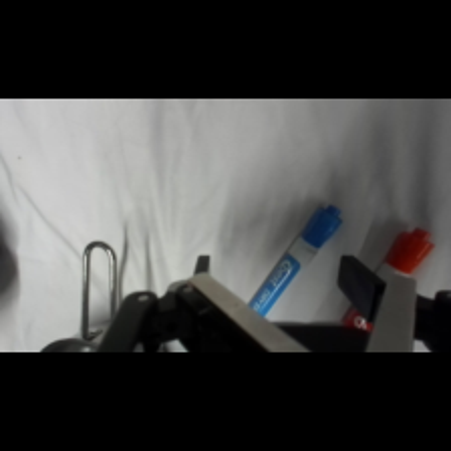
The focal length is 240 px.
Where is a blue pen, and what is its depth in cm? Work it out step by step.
Position in the image: (298, 256)
Edge pixels: (287, 252), (304, 266)
Span in pixels = √((304 − 287)² + (266 − 252)²) = 22 px
Real span ≈ 1.5 cm
Depth = focal length × real span / span in pixels = 240 × 1.5 / 22 = 16.4 cm
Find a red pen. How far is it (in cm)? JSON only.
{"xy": [409, 248], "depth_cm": 15.2}
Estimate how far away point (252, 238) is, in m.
0.182
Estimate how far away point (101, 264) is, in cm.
22.1
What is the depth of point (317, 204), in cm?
16.7
